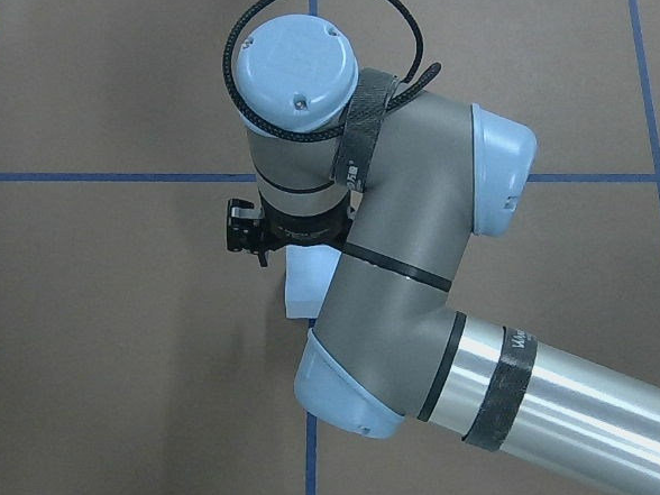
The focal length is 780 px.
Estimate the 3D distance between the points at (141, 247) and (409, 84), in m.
0.46
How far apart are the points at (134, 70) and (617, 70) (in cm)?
58.7
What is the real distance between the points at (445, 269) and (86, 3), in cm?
70.2
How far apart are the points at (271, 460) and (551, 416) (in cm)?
38.4
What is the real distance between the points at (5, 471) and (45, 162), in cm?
34.6
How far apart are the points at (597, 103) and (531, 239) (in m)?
0.20
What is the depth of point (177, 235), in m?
0.87
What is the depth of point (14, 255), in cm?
85.9
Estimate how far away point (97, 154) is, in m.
0.91
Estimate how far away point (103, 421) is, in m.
0.80
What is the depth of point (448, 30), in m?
0.97
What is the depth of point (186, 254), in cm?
86.5
